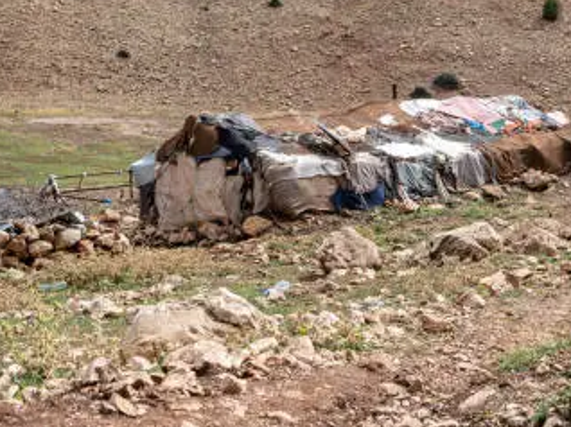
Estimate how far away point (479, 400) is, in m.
7.459
